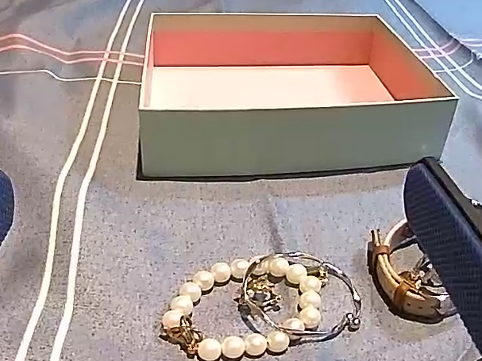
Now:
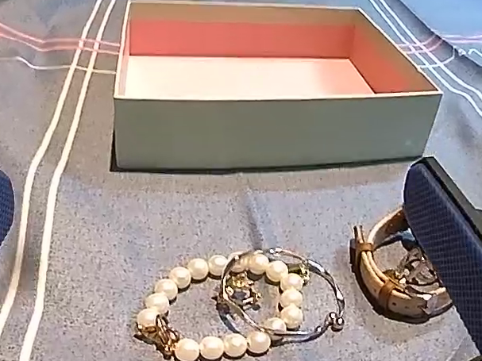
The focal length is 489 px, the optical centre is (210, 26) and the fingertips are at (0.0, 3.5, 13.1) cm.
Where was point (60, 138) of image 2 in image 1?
[88, 148]
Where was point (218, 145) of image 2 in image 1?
[241, 153]
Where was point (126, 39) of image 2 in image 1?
[150, 50]
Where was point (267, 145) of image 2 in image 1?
[288, 152]
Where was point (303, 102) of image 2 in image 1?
[323, 110]
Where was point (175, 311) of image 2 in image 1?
[198, 312]
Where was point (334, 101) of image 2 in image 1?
[353, 107]
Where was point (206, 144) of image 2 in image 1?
[228, 152]
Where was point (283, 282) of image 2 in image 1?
[303, 284]
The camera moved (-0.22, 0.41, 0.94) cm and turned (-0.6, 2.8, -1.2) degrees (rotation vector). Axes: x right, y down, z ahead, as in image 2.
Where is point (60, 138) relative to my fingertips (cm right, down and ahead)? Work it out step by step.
Match in image 1: (88, 148)
Lens distortion: too large to triangulate
Estimated depth ≈ 28.3 cm
Right of the camera ≈ -9.2 cm
Down from the camera ≈ 6.9 cm
From the fingertips = (right, down, depth) - fingertips = (-9.2, 6.9, 28.3) - (0.0, 3.5, 13.1) = (-9.2, 3.4, 15.2) cm
Is that point where the fingertips would close? no
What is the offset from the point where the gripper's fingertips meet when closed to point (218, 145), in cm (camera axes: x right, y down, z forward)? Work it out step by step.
Match in image 1: (241, 153)
Lens distortion: small
Corrected for the turn = (241, 153) rotated by (0.6, -2.8, 1.2) degrees = (214, 148)
Parallax in x = 214 - 218 = -4 px, too small to triangulate
Estimated depth ≈ 26.7 cm
Right of the camera ≈ 0.4 cm
Down from the camera ≈ 6.7 cm
From the fingertips = (right, down, depth) - fingertips = (0.4, 6.7, 26.7) - (0.0, 3.5, 13.1) = (0.4, 3.2, 13.6) cm
Is that point where the fingertips would close? no
